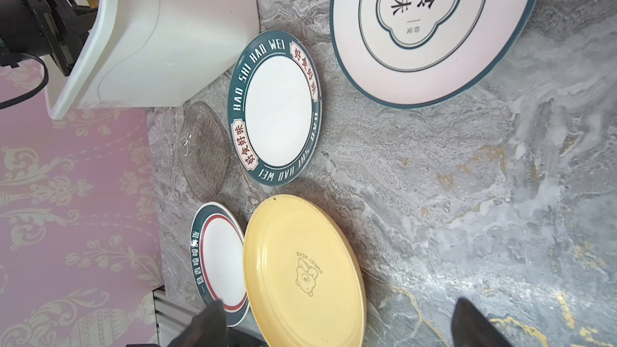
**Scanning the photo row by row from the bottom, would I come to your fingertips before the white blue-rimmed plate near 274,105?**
yes

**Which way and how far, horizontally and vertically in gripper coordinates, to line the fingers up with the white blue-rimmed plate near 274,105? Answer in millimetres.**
78 millimeters left; 41 millimeters down

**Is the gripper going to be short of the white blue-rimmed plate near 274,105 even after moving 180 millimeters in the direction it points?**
yes

